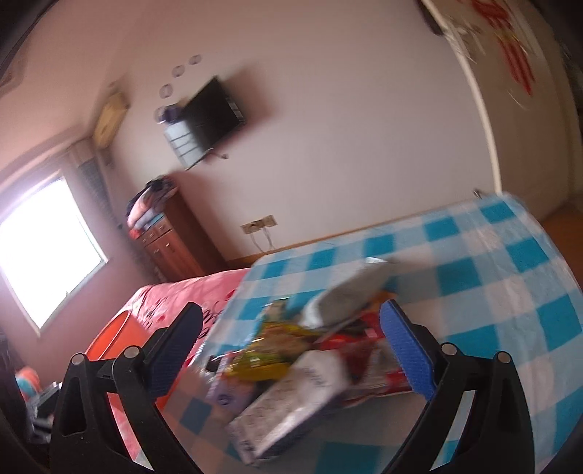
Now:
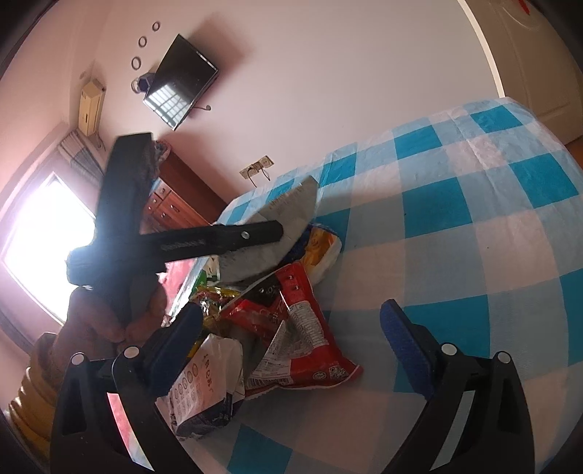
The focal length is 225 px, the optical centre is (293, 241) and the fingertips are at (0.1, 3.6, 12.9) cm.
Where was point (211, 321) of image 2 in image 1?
[298, 349]
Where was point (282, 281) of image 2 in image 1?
[368, 324]
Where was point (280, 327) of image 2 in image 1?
[373, 354]
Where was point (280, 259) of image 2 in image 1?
[355, 308]
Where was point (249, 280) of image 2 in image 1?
[335, 322]
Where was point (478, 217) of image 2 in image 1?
[485, 281]
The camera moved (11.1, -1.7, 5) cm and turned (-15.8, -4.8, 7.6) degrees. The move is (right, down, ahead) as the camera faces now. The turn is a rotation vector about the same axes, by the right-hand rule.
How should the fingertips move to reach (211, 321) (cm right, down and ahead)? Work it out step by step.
Same point in image 1: (298, 349)
Lens distortion: too large to triangulate
Estimated depth ≈ 17.5 cm
Right of the camera ≈ -7.1 cm
Down from the camera ≈ 6.9 cm
From the fingertips = (right, down, depth) − fingertips = (-7.1, 6.9, 17.5) − (0.1, 3.6, 12.9) = (-7.2, 3.3, 4.6) cm
Would closing now pinch that exact spot? no
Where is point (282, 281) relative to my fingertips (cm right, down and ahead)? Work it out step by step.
Same point in image 1: (368, 324)
Lens distortion: small
Corrected for the turn = (368, 324) rotated by (15.8, 4.8, -7.6) degrees = (391, 249)
Disparity in x = 391 − 282 = 109 px
Pixels from centre = 391 − 293 = 98 px
Depth = (focal length × move right − pixels from centre × move ahead) ÷ disparity = (225 × 11.1 − 98 × 5) ÷ 109 = (2497.5 − 490) ÷ 109 = 2007.5 ÷ 109 = 18.4 cm
Right of the camera = (x − centre x) × depth ÷ focal length = (282 − 293) × 18.4 ÷ 225 = -0.9 cm
Down from the camera = (y − centre y) × depth ÷ focal length = (281 − 241) × 18.4 ÷ 225 = 3.3 cm
From the fingertips = (right, down, depth) − fingertips = (-0.9, 3.3, 18.4) − (0.1, 3.6, 12.9) = (-1.0, -0.3, 5.5) cm
Would closing now pinch that exact spot? no
